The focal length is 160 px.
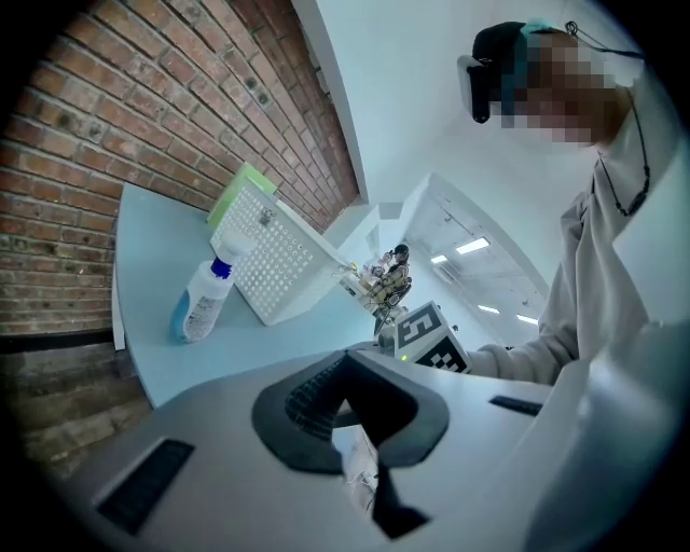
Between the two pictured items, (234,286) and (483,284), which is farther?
(483,284)

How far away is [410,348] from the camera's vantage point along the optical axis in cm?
14.5

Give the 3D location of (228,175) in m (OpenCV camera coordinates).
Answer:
(-0.429, -0.365, 0.477)

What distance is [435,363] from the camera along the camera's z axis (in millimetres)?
132

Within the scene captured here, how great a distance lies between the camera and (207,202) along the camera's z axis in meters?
0.482

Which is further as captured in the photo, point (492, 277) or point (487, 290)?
point (487, 290)

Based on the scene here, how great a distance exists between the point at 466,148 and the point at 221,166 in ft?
6.954

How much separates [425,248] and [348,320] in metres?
5.890

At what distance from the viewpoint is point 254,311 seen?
332 mm

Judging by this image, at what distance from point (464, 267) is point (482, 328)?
2757mm

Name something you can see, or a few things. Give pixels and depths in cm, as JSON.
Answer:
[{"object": "basket", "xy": [275, 260], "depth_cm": 31.7}]

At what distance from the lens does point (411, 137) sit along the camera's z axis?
0.960 meters

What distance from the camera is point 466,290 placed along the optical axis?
5.295 meters

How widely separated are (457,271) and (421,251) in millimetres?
1543

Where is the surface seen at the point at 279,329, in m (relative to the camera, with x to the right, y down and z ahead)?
(-0.148, 0.129, 0.353)

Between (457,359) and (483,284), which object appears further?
(483,284)

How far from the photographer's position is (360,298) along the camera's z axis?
1970mm

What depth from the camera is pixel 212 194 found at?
1.578 ft
